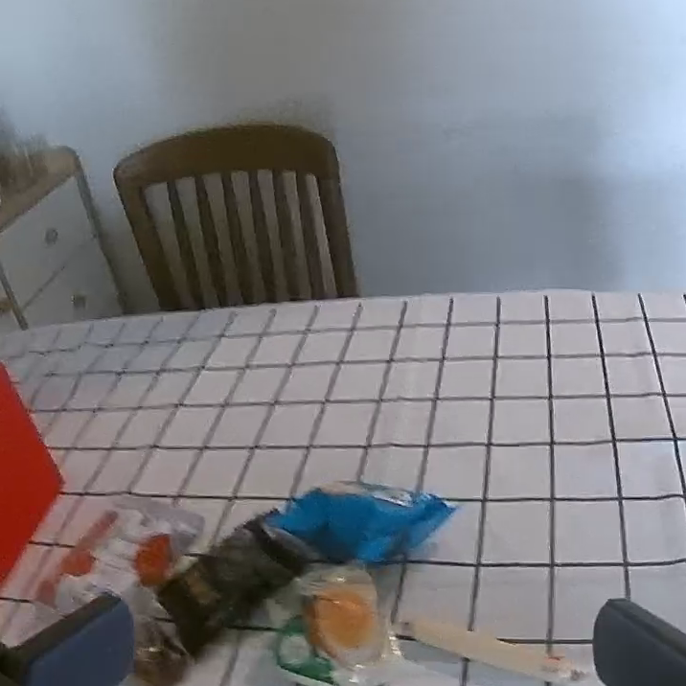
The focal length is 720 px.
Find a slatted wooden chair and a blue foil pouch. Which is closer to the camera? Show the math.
Slatted wooden chair: pixel (233, 217), depth: about 118.5 cm
Blue foil pouch: pixel (363, 518), depth: about 34.0 cm
Comparison: 34.0 < 118.5
Closer: blue foil pouch
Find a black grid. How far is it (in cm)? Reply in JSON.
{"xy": [622, 399], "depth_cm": 43.6}
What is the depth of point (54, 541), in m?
0.423
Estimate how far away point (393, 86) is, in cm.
103.4
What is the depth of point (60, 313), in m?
1.129
